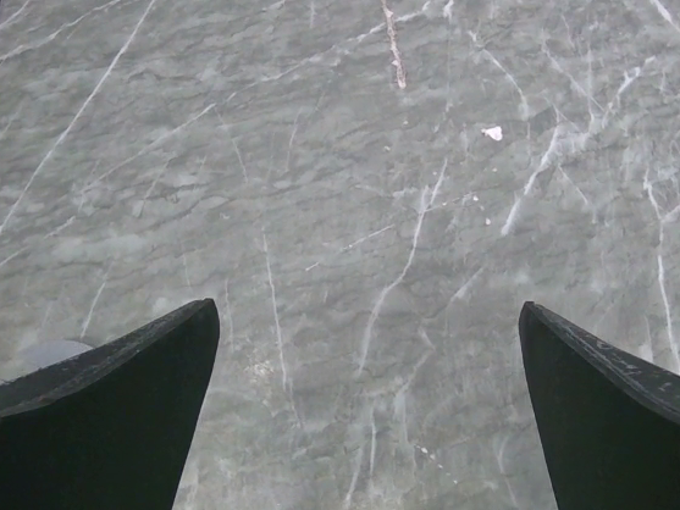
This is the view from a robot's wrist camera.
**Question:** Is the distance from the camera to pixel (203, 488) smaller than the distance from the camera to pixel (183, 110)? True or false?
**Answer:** true

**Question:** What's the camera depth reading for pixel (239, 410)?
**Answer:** around 9.5 inches

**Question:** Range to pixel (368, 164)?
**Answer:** around 11.9 inches

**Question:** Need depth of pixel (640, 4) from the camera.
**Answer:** around 13.4 inches

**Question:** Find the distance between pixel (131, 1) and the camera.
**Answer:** around 15.9 inches

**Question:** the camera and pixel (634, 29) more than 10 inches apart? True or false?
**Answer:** true

